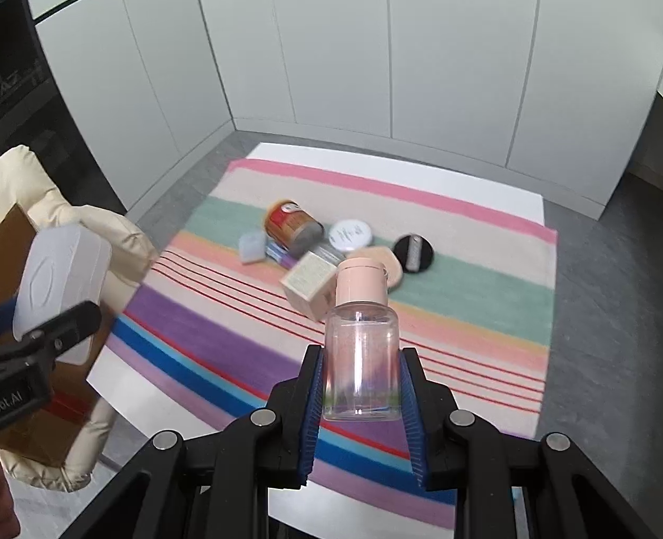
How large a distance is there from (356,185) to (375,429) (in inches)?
14.13

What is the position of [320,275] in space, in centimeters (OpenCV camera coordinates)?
(-1.2, 0.6, 34.5)

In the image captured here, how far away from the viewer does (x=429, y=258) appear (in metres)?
0.390

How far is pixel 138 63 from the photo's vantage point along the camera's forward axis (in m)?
0.952

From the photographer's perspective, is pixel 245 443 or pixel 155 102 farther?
pixel 155 102

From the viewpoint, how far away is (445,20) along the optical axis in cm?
74.1

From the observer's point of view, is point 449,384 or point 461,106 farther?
point 461,106

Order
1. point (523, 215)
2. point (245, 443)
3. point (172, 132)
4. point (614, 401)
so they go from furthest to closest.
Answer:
point (172, 132), point (614, 401), point (523, 215), point (245, 443)

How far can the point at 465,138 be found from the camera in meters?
1.058

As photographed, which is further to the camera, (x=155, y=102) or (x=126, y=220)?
(x=155, y=102)

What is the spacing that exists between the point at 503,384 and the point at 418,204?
281 mm

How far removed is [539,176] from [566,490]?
1.257 m

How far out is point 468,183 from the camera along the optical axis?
479 mm

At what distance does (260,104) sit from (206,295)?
131.3 cm

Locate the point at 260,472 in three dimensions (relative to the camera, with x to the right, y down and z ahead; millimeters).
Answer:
(-17, 47, 63)

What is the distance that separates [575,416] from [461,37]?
1156mm

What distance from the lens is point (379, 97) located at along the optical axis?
43.48 inches

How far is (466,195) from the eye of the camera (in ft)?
1.518

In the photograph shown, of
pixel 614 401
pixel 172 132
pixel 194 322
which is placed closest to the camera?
pixel 194 322

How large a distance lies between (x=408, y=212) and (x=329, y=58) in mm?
954

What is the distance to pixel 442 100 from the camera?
984 millimetres

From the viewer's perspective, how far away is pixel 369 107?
1.162 metres

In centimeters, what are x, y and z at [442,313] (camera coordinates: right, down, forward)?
(12.6, 5.0, 35.4)
